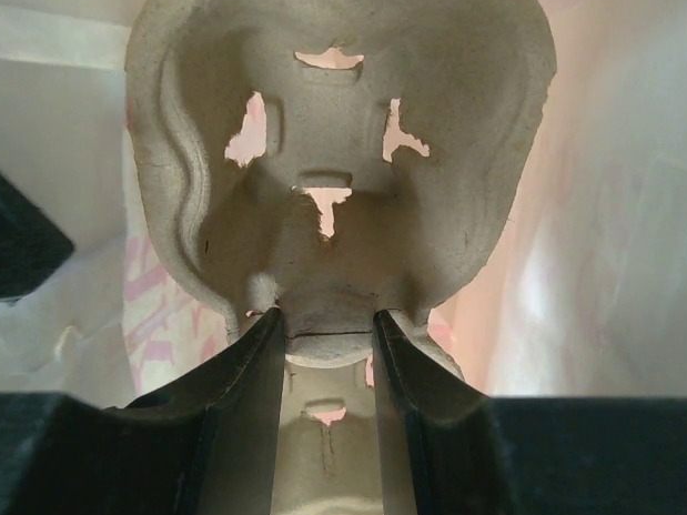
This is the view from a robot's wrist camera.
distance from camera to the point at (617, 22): 23 cm.
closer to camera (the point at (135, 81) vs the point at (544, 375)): The point at (135, 81).
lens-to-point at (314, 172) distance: 15 cm.
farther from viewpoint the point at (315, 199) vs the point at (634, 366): The point at (634, 366).
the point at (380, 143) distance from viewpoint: 14 cm.
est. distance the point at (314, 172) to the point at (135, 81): 6 cm.
